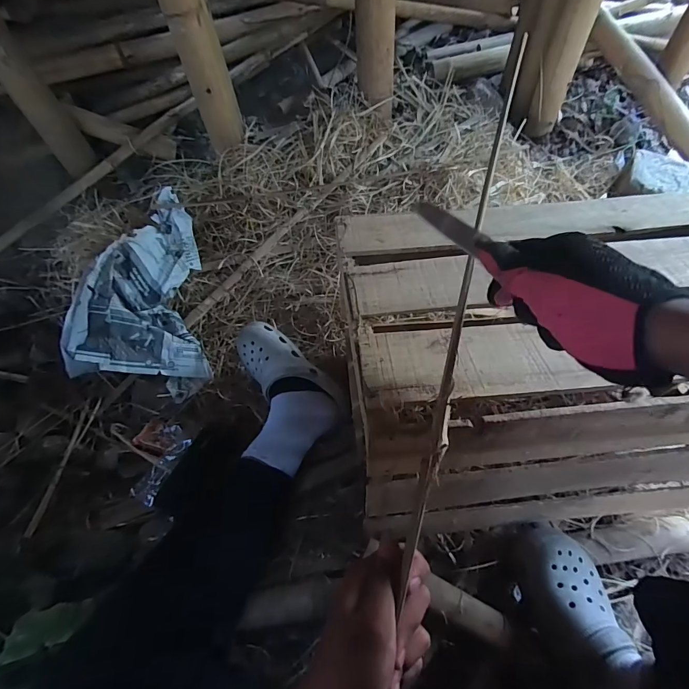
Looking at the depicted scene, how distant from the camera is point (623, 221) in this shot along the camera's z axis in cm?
52.2

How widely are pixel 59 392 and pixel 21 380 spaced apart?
0.337 feet

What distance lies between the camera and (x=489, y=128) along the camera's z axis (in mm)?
1076

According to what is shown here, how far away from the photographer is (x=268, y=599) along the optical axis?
1.873 feet

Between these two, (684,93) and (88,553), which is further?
(684,93)

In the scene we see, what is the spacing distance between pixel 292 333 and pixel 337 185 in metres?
0.43

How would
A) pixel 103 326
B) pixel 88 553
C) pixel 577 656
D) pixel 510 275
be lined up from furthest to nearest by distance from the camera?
pixel 103 326 > pixel 88 553 > pixel 577 656 > pixel 510 275

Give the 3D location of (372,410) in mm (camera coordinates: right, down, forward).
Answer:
(26, 60, 355)

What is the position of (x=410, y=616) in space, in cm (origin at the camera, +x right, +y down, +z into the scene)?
(5.0, 20.4, 29.3)

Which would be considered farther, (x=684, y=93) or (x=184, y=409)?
(x=684, y=93)

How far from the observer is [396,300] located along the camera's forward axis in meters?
0.45

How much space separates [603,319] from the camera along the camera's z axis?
0.762 feet

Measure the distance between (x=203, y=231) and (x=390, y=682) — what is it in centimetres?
94.4

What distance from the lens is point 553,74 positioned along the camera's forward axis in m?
1.06

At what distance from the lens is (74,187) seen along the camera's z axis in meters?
1.06

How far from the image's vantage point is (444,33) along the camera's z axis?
149.6cm

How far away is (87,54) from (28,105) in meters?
0.38

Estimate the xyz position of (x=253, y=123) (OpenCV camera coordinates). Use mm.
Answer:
(-289, -700, 1211)

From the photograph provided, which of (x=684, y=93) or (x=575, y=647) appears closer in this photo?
(x=575, y=647)

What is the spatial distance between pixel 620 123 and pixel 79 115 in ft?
5.31

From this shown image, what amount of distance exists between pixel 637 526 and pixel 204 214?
3.590 ft

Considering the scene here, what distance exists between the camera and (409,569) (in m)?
0.30

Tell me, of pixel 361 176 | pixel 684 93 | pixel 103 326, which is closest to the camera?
pixel 103 326
